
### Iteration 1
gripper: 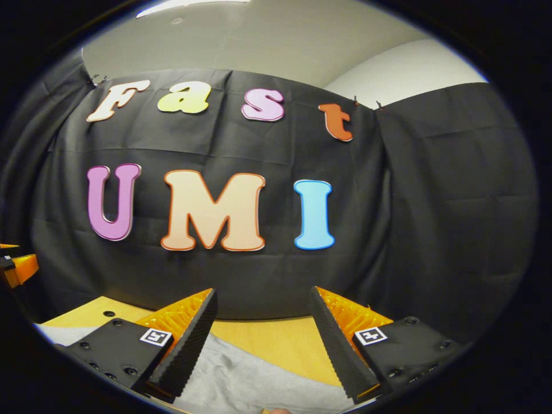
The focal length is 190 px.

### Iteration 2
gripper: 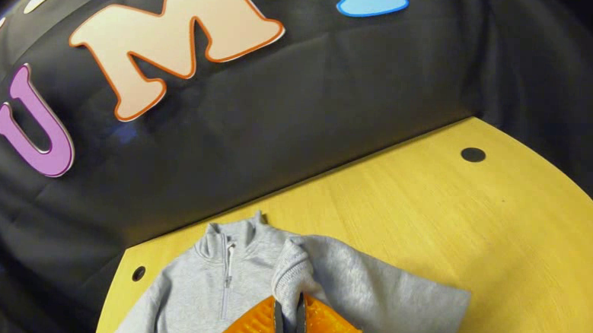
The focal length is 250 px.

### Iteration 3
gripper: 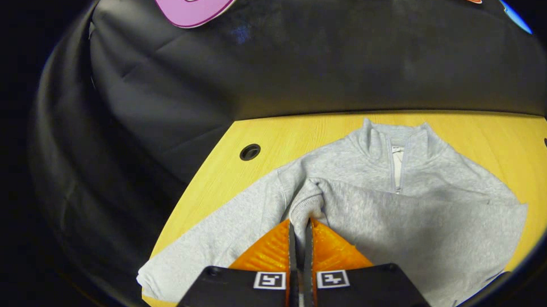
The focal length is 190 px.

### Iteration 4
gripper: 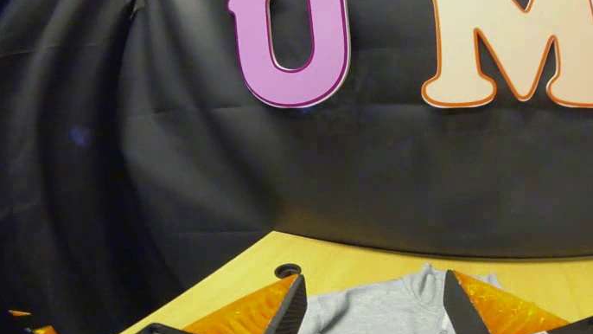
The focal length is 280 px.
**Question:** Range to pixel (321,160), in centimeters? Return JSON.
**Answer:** {"answer_cm": 52.9}

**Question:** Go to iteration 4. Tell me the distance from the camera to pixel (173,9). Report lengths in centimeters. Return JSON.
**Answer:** {"answer_cm": 51.5}

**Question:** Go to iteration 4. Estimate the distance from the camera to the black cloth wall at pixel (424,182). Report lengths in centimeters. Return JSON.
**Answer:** {"answer_cm": 44.8}

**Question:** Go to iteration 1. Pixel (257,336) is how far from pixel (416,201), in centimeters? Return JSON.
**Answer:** {"answer_cm": 94.9}

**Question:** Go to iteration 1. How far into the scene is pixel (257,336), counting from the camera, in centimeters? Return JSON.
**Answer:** {"answer_cm": 49.2}

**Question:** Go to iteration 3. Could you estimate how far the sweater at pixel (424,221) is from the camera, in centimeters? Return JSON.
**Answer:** {"answer_cm": 14.4}

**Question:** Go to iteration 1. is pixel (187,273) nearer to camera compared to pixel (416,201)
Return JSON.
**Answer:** {"answer": true}

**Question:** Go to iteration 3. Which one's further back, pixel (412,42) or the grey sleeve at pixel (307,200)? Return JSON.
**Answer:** {"answer": "pixel (412,42)"}

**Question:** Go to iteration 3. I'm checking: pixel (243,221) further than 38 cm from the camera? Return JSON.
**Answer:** {"answer": false}

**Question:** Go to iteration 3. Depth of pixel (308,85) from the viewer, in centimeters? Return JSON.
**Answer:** {"answer_cm": 36.4}

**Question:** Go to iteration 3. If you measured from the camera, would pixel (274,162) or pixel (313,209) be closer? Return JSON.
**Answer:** {"answer": "pixel (313,209)"}

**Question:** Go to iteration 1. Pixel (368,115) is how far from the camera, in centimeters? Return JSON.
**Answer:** {"answer_cm": 101.1}

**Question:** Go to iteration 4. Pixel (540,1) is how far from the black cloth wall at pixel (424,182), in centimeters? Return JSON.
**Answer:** {"answer_cm": 44.5}

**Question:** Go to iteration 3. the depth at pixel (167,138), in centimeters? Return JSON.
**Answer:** {"answer_cm": 53.7}

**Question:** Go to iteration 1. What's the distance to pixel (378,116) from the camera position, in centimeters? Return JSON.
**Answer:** {"answer_cm": 99.2}

